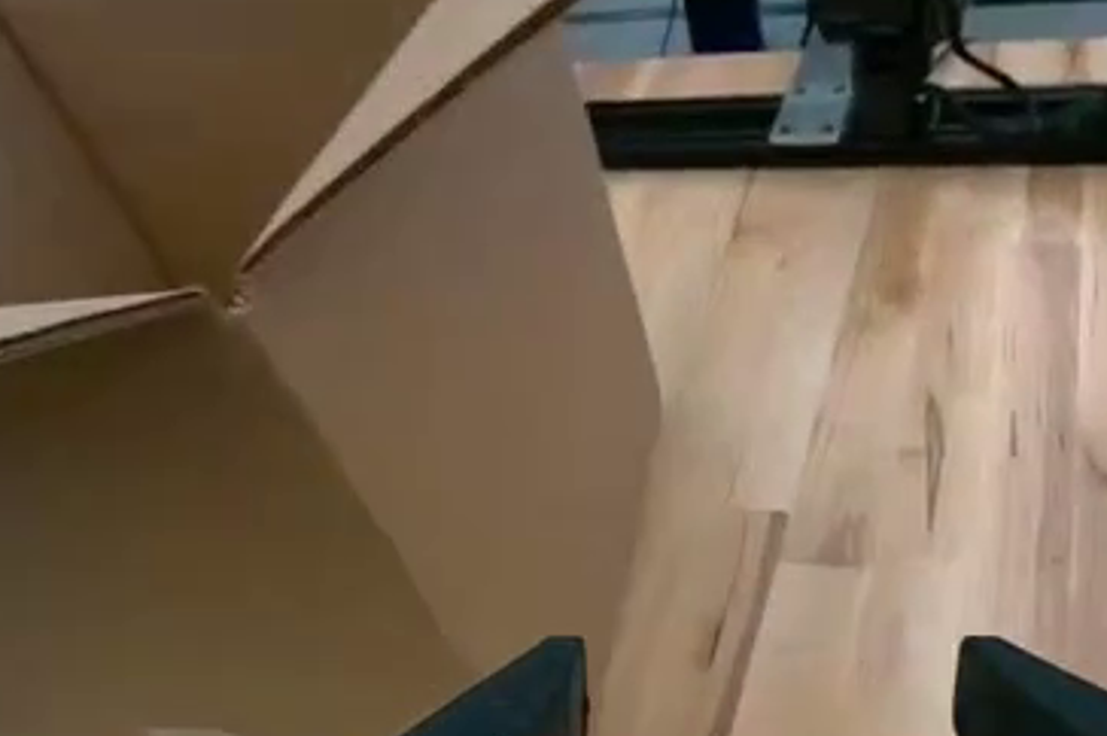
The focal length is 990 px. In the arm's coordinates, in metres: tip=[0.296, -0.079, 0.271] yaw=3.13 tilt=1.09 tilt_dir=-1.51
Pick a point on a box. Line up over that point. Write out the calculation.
Box: at (165, 351)
Going straight down, the gripper lands: below the image
Error right in the image ≈ -0.132 m
Error up in the image ≈ 0.112 m
Image right, in the arm's axes = (cos(yaw), sin(yaw)) = (cos(3.13), sin(3.13)) = (-1.000, 0.012)
Image up, in the arm's axes = (-sin(yaw), cos(yaw)) = (-0.012, -1.000)
Move = error right × image right + error up × image up = -0.132 × (-1.000, 0.012) + 0.112 × (-0.012, -1.000) = (0.131, -0.114) m
New position = tip + move = (0.296, -0.079) + (0.131, -0.114) = (0.427, -0.193) m
Length of the move = √(0.131² + (-0.114)²) = 0.174 m
Lined up before moving (within 0.02 m)? 0.174 ≥ 0.02, so no
